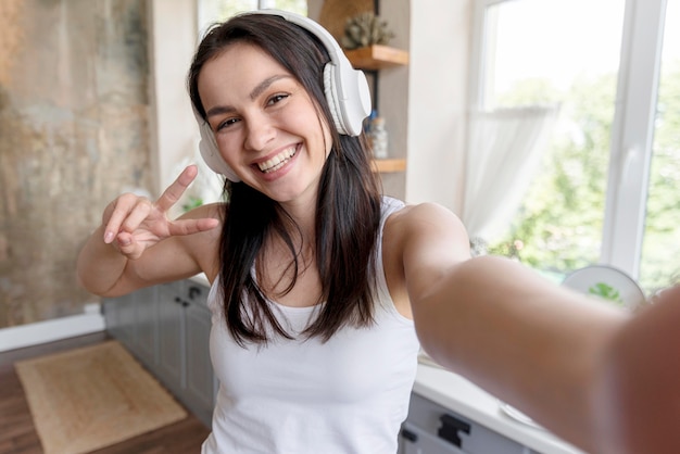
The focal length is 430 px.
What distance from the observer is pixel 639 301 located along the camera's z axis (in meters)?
0.21

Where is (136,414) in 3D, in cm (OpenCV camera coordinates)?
(-113, 104, 236)

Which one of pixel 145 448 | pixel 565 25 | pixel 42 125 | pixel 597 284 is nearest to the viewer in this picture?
pixel 597 284

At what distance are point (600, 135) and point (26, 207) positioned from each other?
3525mm

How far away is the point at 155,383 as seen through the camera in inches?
105

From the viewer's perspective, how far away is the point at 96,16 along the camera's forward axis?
10.5 ft

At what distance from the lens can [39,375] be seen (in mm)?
2762

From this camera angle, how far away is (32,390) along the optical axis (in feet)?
8.46

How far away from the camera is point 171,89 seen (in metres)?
3.33

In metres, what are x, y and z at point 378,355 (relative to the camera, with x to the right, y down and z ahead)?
(0.06, 0.21, 0.69)

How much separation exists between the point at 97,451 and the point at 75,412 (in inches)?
16.3

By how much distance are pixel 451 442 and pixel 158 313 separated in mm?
2129

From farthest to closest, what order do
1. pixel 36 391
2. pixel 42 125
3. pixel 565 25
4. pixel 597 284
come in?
pixel 42 125
pixel 36 391
pixel 565 25
pixel 597 284

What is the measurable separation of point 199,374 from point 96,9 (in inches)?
110

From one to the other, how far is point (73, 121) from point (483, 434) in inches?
135

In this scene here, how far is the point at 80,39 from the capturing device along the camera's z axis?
3146 millimetres

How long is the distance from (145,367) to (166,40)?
242 cm

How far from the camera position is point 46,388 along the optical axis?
8.55 ft

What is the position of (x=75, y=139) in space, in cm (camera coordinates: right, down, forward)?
(-197, -65, 317)

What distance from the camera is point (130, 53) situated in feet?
10.9

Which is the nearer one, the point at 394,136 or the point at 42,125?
the point at 394,136

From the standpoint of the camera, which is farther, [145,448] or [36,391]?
[36,391]
